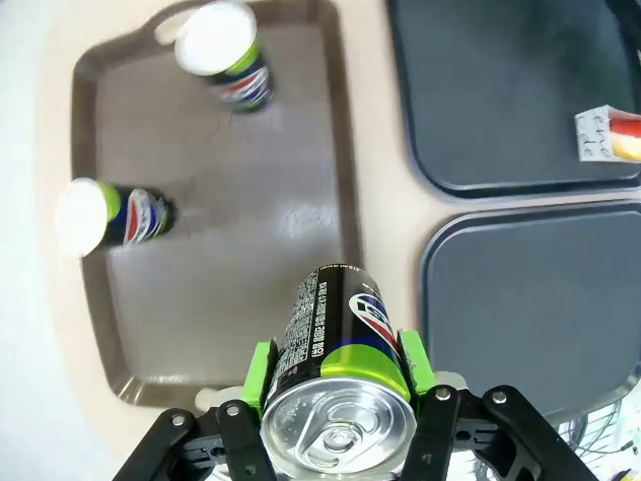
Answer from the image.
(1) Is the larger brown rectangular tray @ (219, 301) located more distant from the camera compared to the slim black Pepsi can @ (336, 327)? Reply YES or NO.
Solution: YES
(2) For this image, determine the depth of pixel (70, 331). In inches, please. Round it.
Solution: The camera is 14 in from pixel (70, 331).
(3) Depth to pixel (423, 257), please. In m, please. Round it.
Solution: 0.34 m from the camera.
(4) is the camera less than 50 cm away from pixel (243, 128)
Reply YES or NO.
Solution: YES
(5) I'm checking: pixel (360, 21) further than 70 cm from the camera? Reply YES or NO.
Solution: NO
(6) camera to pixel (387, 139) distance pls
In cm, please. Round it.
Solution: The camera is 33 cm from pixel (387, 139).
